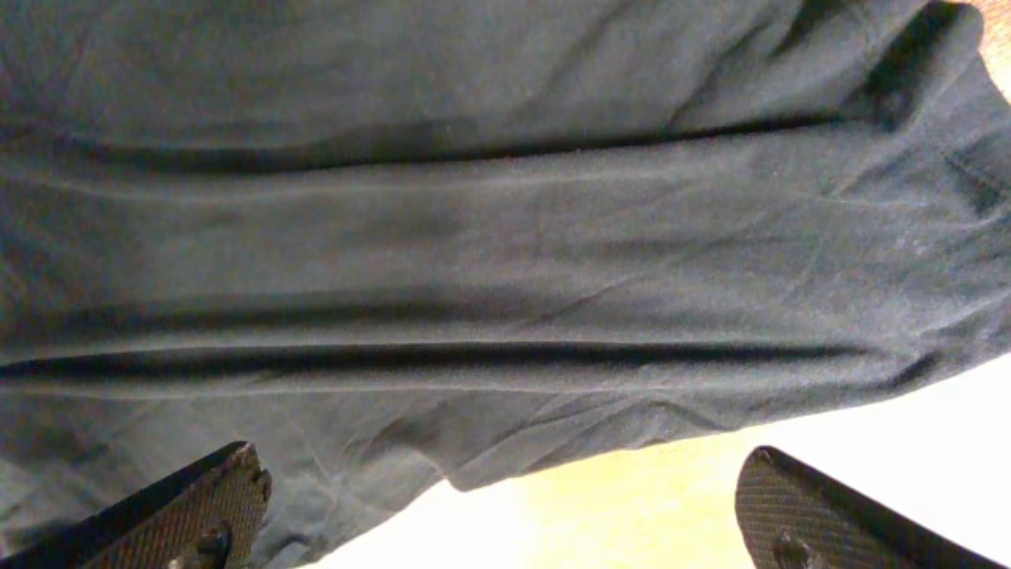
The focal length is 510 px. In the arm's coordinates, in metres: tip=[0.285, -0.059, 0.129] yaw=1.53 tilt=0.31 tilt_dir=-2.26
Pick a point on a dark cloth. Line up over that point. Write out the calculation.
Dark cloth: pixel (468, 242)
Going straight down, the gripper lands at: (581, 290)
Gap right in the picture ≈ -0.052 m
Gap up in the picture ≈ 0.019 m
Picture right, in the arm's axes = (cos(yaw), sin(yaw)) = (cos(1.53), sin(1.53)) = (0.041, 0.999)
Picture up, in the arm's axes = (-sin(yaw), cos(yaw)) = (-0.999, 0.041)
Move = gap right × picture right + gap up × picture up = -0.052 × (0.041, 0.999) + 0.019 × (-0.999, 0.041) = (-0.021, -0.051) m
Goal = tip + move = (0.285, -0.059) + (-0.021, -0.051) = (0.264, -0.110) m
Length of the move = √((-0.021)² + (-0.051)²) = 0.055 m
Already lined up (within 0.02 m)? 0.055 ≥ 0.02, so no
